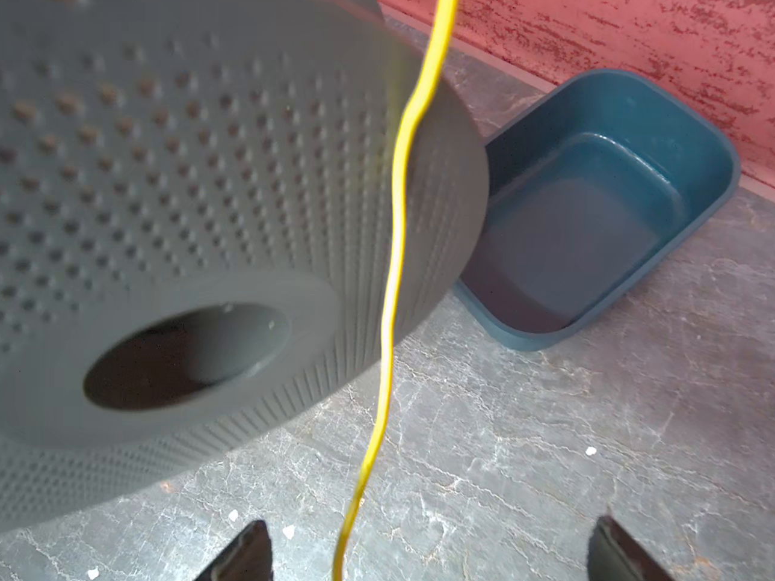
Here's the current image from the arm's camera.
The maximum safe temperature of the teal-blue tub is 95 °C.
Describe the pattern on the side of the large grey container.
It is covered in rows of small holes or dimples.

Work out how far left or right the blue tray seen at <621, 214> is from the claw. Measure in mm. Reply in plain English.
Probably 190 mm right.

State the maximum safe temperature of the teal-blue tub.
95 °C

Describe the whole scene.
A large grey perforated container fills the upper left, with a teal-blue rounded rectangular tub to its right. A bright yellow cord-like strand runs down through the view in front of a grey, veined surface. A rough red surface is in the upper right, and two dark gripper tips show at the bottom edge.

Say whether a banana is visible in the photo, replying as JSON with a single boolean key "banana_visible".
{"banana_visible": false}

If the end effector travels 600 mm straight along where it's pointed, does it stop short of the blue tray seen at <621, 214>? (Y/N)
N.

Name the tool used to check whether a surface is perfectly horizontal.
A spirit level

